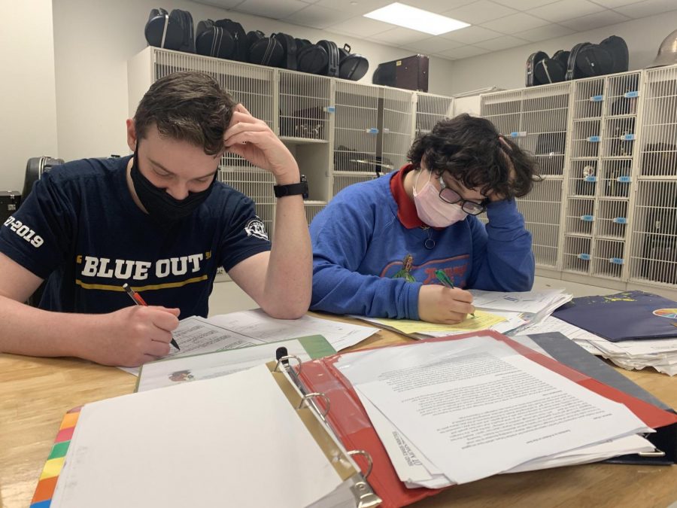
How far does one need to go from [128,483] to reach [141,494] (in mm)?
21

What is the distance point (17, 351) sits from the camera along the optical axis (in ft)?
2.62

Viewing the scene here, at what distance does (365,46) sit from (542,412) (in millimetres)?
5516

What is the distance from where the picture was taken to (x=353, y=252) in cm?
129

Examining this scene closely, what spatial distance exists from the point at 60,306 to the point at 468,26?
4.89 m

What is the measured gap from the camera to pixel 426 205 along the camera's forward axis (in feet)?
4.33

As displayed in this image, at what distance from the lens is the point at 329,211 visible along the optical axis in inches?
52.9

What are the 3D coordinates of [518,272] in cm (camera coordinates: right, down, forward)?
(51, 5, 138)

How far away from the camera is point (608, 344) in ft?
2.92

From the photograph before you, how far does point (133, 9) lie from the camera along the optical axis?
13.0ft

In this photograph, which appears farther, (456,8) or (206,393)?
(456,8)

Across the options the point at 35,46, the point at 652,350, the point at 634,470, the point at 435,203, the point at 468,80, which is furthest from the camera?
the point at 468,80

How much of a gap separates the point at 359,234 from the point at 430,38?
15.5ft

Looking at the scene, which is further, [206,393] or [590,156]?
[590,156]

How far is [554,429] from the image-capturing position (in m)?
0.50

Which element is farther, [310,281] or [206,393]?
[310,281]

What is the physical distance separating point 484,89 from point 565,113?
0.90m

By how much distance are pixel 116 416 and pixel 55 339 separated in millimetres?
347

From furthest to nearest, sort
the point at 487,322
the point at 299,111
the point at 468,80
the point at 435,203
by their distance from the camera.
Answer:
the point at 468,80
the point at 299,111
the point at 435,203
the point at 487,322

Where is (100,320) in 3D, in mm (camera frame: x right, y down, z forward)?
(-377, 105, 769)

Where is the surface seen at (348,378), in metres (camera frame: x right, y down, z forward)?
(0.01, 0.16, 0.62)

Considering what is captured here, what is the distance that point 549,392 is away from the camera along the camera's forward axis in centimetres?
58

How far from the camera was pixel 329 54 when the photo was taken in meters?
4.10
